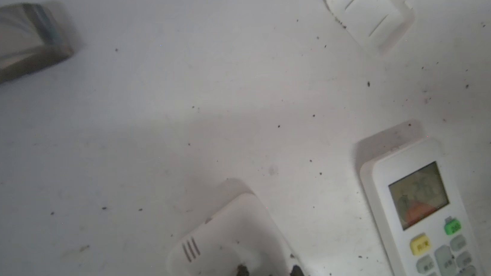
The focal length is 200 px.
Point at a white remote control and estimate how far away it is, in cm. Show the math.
Location: (420, 216)
Edge pixels: (391, 266), (473, 236)
Size in pixels = √((473 - 391)² + (266 - 236)²) = 87 px
Real size ≈ 5.5 cm
Depth = focal length · real size / size in pixels = 200 · 5.5 / 87 = 12.6 cm
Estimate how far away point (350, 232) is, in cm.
12.6
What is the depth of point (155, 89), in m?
0.108
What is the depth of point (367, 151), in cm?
13.1
